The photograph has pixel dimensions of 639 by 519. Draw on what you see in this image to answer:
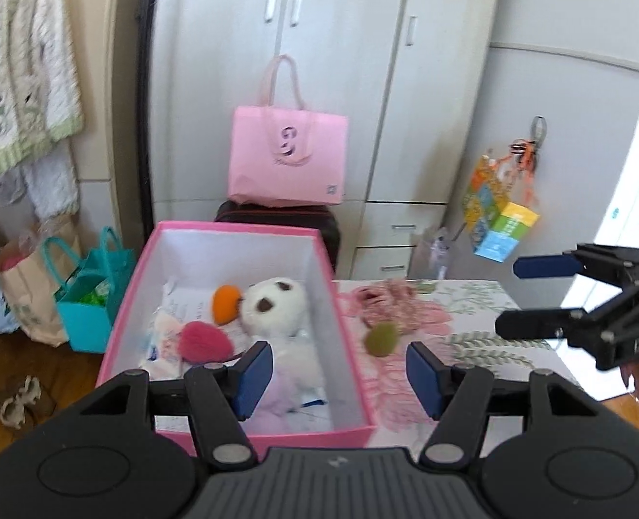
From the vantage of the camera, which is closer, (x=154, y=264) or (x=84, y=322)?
(x=154, y=264)

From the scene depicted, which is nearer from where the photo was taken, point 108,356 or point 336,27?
point 108,356

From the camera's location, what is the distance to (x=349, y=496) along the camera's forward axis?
48mm

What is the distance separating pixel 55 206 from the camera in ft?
3.109

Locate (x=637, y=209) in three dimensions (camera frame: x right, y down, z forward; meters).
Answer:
(0.770, -0.127, 0.622)

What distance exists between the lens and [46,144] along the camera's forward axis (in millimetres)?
762

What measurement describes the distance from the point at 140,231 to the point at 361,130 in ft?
2.899

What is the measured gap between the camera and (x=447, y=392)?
10.0cm

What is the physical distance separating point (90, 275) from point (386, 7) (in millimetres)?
1179

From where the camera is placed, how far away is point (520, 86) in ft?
2.992

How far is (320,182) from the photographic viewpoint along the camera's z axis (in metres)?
0.981

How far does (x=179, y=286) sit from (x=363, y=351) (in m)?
0.262

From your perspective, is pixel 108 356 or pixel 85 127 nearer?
pixel 108 356

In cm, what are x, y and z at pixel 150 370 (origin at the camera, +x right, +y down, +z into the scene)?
(-17.2, 11.1, 32.7)

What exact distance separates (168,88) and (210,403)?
3.337 ft

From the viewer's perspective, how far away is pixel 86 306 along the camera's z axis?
0.811m

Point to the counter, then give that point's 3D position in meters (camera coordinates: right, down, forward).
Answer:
[473,348], at (0.219, 0.126, 0.473)

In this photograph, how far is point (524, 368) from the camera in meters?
0.443
